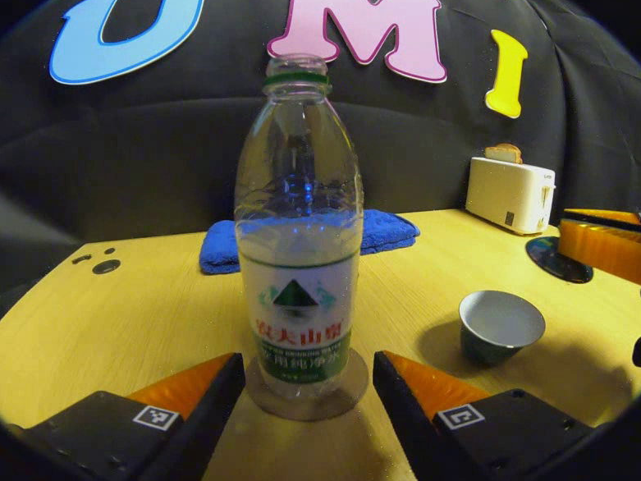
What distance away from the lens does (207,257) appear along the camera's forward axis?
1.038 feet

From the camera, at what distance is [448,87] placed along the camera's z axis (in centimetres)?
39.6

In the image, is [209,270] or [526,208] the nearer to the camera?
[209,270]

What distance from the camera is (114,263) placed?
1.074 feet

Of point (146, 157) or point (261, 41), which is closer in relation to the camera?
point (261, 41)

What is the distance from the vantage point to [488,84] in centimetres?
40.8

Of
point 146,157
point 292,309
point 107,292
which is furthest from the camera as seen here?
point 146,157

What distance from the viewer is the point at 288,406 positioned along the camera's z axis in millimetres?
144

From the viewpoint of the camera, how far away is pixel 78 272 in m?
0.30

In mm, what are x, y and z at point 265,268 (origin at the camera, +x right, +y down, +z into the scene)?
(-24, 14, 112)

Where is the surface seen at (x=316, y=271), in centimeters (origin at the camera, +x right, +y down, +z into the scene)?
(-0.2, 1.5, 11.0)

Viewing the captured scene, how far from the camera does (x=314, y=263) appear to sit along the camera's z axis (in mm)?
109

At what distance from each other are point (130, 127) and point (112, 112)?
4.7 centimetres

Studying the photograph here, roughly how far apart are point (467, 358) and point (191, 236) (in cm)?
44.9

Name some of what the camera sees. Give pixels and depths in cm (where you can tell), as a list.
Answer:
- pale wooden desk [154,322]: 22.3 cm
- open grey ceramic teacup [501,325]
- green neck ring [298,77]
- round translucent coaster [351,396]: 15.5 cm

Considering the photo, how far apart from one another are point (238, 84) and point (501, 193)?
55.2 cm

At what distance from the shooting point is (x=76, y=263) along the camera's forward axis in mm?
319

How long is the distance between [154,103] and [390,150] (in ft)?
1.34
